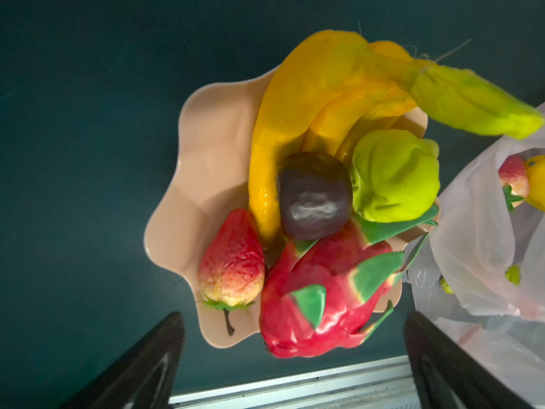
The TCP must translate sideways to align with the peach scalloped plate at (211, 158), by 67mm left.
Relative to where the jaws point in the wrist view, the peach scalloped plate at (211, 158) is 33mm up.
Along the gripper's pointing direction, the peach scalloped plate at (211, 158) lies ahead of the fingertips by 115mm.
